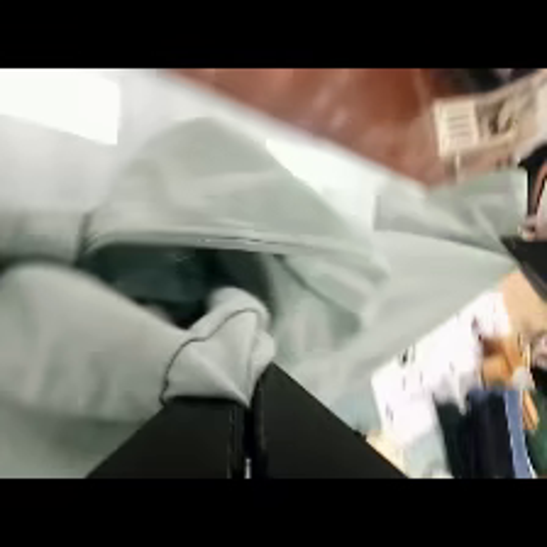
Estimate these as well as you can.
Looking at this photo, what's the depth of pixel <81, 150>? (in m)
The camera is 0.560 metres from pixel <81, 150>.

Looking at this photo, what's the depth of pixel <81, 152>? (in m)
The camera is 0.559 metres from pixel <81, 152>.

